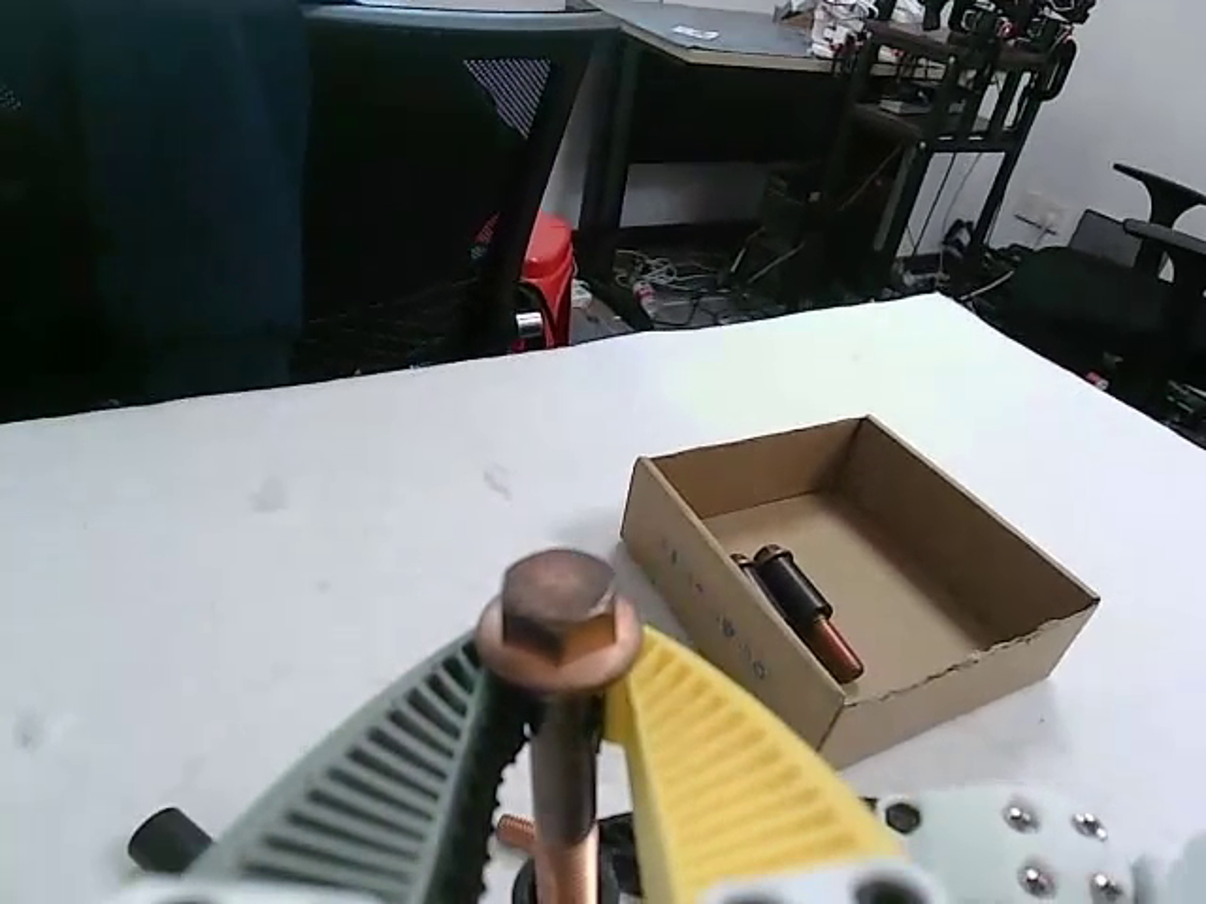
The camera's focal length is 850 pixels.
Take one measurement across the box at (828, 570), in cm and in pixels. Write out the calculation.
True span ≈ 17.1 cm
Opposite edges: (682, 454), (990, 700)
Span in the image = √((990 − 682)² + (700 − 454)²) = 394 px
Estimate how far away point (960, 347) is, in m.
0.672
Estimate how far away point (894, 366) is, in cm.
62.9
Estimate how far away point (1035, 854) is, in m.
0.131
